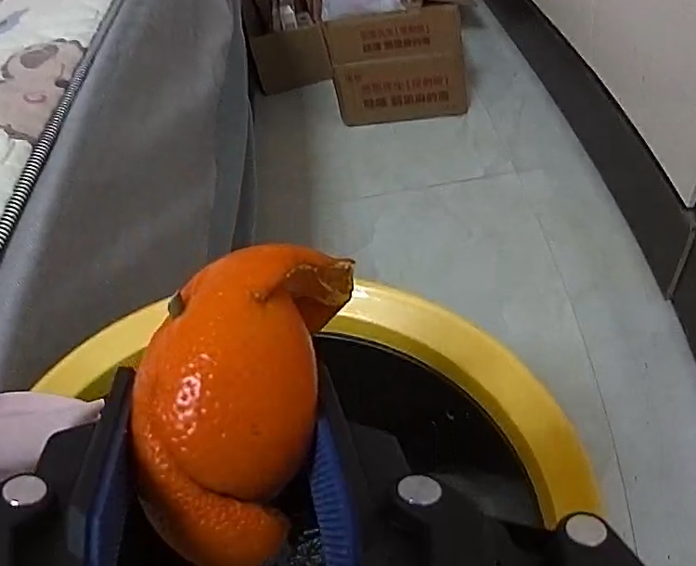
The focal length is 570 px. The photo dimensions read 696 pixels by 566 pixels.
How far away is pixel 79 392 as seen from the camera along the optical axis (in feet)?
0.827

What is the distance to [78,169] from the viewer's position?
0.382 meters

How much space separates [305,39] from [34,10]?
786 millimetres

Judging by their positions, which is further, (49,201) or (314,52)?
(314,52)

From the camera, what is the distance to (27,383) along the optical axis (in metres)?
0.275

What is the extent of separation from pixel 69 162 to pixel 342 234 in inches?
27.36

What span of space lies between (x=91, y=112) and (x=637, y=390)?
79.1 cm

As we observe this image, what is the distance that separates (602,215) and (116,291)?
881 millimetres

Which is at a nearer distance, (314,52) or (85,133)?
(85,133)

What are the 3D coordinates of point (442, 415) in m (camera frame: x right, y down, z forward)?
(0.048, 0.065, 0.276)

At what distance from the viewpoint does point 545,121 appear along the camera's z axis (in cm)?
115.6

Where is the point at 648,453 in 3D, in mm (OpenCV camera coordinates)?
(433, 240, 700)

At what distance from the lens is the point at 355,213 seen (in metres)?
1.069

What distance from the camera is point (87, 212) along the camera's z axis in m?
0.378

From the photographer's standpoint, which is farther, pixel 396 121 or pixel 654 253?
pixel 396 121

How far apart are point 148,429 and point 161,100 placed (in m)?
0.522

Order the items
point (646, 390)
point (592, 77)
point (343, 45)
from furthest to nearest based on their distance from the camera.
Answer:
point (343, 45) → point (592, 77) → point (646, 390)

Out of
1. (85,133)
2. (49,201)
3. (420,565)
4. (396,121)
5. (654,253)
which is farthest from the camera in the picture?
(396,121)

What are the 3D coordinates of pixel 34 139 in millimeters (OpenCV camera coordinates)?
(-244, -112, 390)

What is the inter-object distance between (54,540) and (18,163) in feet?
1.260

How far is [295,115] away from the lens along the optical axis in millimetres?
1292

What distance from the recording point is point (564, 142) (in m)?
1.109

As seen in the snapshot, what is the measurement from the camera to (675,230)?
0.754 metres
